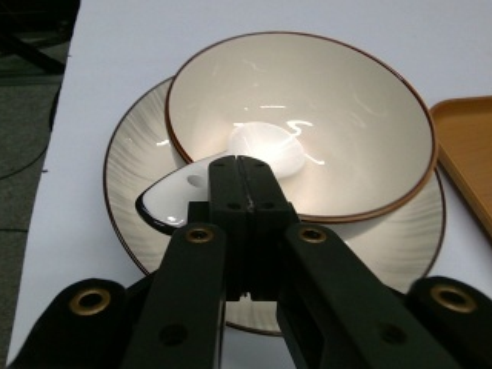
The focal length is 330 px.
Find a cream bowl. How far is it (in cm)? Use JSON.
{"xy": [295, 80], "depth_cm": 17.9}
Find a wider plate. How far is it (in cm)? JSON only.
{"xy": [395, 240], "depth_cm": 16.5}
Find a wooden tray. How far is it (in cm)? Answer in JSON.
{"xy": [486, 126], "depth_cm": 23.1}
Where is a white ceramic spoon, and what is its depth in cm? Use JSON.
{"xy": [260, 140], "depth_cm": 18.1}
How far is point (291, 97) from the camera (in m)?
0.18
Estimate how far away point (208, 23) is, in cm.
30.8
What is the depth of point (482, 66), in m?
0.28
